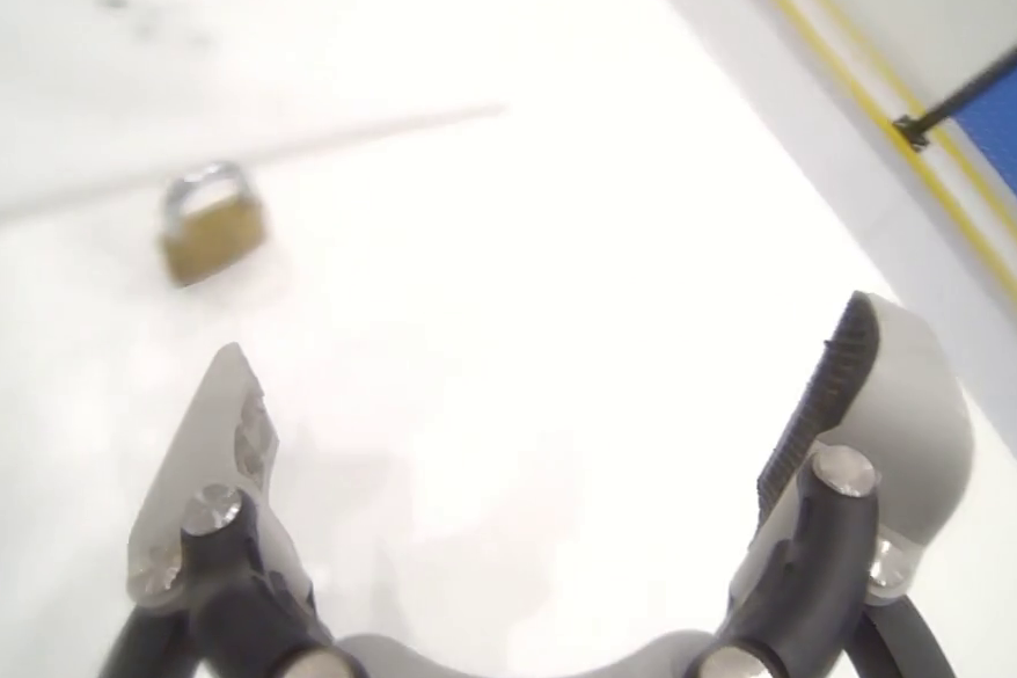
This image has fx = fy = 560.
- 10 centimeters: is the padlock wider than that? Reply YES or NO.
- NO
